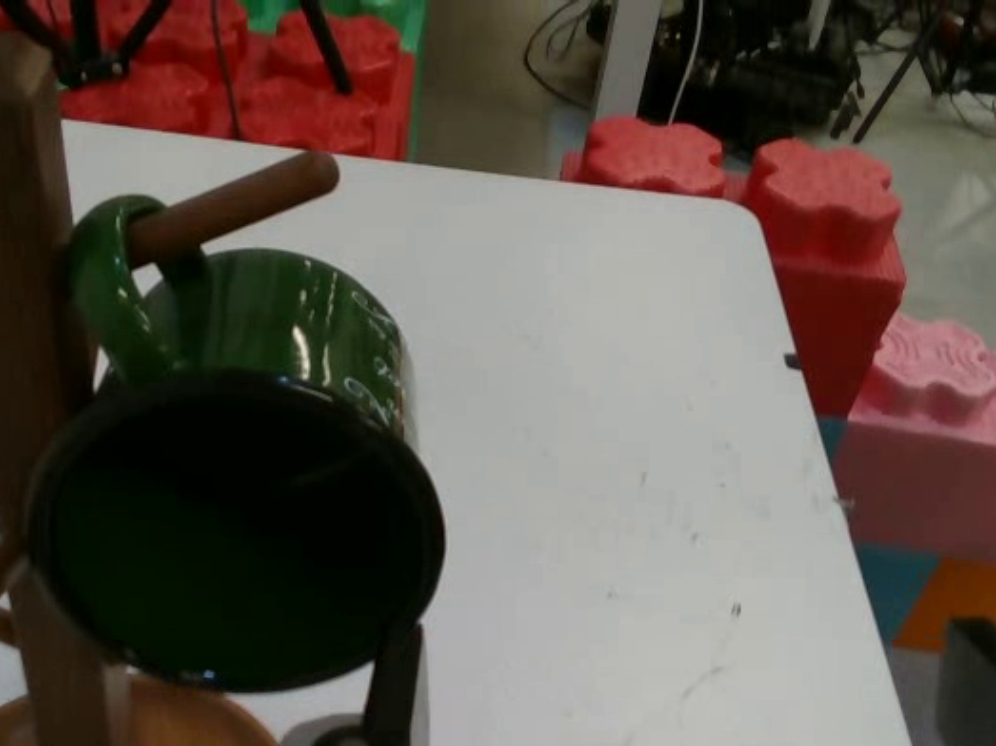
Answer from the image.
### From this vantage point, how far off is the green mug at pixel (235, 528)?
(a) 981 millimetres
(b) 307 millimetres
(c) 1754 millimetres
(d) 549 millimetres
b

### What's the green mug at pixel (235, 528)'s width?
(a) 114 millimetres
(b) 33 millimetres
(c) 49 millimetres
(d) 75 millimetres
d

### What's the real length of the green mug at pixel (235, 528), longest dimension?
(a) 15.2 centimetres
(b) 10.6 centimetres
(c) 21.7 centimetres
b

